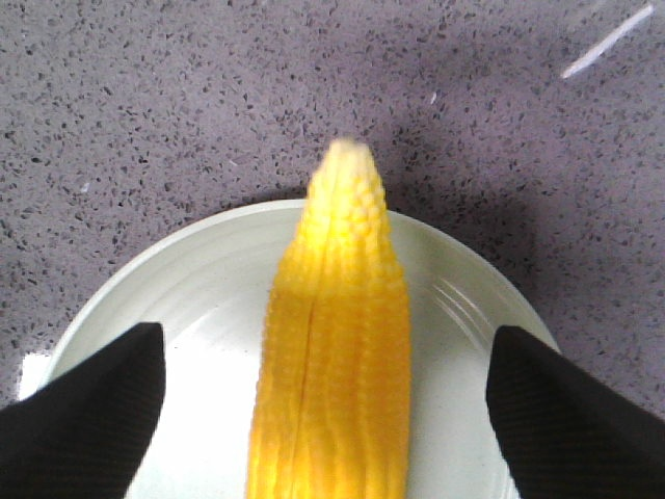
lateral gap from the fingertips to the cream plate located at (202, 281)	left 2in
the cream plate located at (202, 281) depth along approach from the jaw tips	3in
